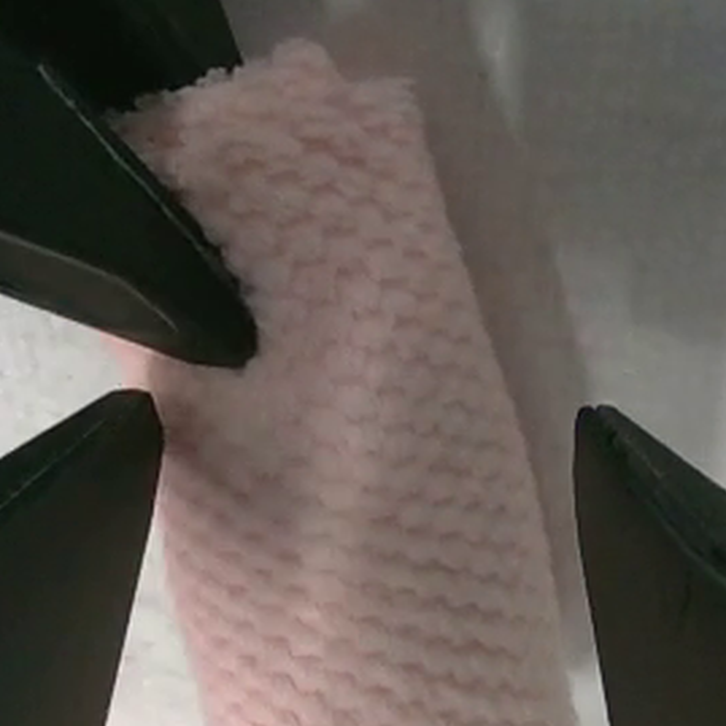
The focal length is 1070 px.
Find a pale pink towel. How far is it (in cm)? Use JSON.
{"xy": [352, 511], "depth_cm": 14.6}
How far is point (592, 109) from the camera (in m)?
0.155
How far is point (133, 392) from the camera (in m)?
0.144
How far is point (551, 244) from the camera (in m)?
0.168
